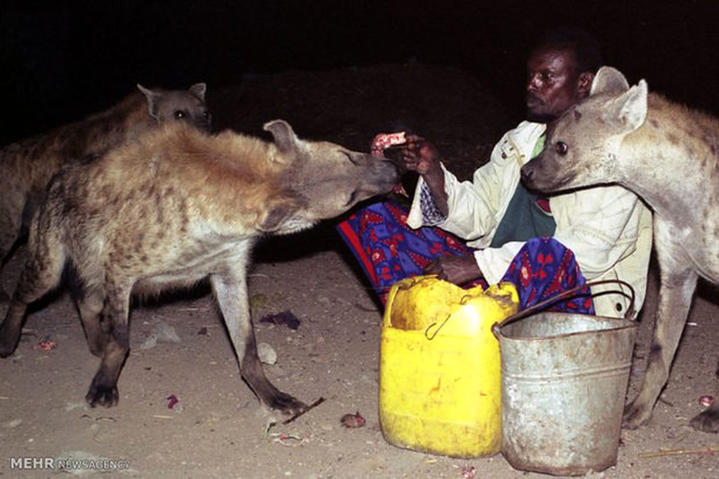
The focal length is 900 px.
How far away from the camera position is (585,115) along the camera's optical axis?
2.89 m

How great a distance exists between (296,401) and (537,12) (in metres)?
9.64

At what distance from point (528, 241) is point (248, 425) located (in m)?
1.10

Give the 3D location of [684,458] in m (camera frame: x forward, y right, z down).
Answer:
(2.76, 1.00, 0.67)

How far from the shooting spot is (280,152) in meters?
2.94

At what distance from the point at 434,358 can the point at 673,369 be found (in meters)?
1.42

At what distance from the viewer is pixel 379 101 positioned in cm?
885

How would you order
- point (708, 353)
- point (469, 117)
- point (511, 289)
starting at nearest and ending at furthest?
point (511, 289), point (708, 353), point (469, 117)

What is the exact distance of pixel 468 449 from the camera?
2.62 metres

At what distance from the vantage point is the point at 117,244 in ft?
10.2

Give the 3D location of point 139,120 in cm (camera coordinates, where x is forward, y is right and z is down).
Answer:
(488, -120, -64)

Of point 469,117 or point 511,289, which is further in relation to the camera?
point 469,117

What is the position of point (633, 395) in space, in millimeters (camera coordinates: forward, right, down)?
(3283, 1004, 570)

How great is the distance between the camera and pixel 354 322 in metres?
4.03

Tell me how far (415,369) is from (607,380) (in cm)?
54

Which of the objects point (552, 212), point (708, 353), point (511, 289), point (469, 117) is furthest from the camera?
point (469, 117)

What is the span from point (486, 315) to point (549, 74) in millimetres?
1048

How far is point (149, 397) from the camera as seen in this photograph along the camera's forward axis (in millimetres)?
3207

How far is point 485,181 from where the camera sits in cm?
331

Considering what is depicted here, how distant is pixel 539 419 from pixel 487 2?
10.8 metres

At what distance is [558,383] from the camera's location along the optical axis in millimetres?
2441

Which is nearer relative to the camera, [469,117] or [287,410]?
[287,410]

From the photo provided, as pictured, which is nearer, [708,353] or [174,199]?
[174,199]
